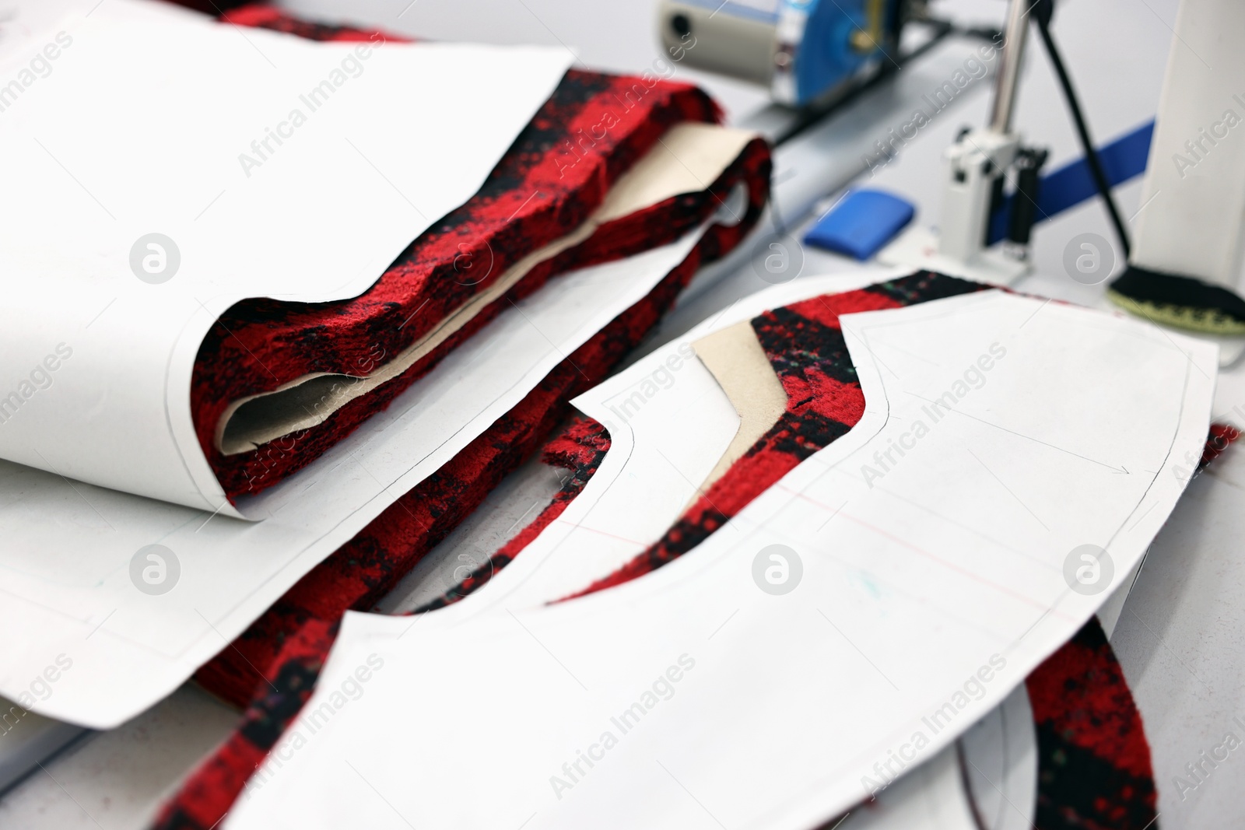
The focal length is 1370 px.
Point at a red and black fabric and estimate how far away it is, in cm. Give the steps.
Position in the image: (454, 481)
Edge pixels: (211, 690), (769, 162)
Apparent size = √((769 − 211)² + (690 − 162)²) = 768 px
Actual size ≈ 35.7 cm
Depth = focal length × actual size / apparent size = 1370 × 35.7 / 768 = 63.7 cm
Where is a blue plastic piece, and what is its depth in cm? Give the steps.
Position in the image: (1081, 180)
Edge pixels: (990, 230), (1153, 134)
Apparent size = √((1153 − 990)² + (230 − 134)²) = 189 px
Actual size ≈ 11.5 cm
Depth = focal length × actual size / apparent size = 1370 × 11.5 / 189 = 83.4 cm
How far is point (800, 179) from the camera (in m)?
0.936
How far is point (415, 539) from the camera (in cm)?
62.3
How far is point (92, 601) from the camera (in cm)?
57.4
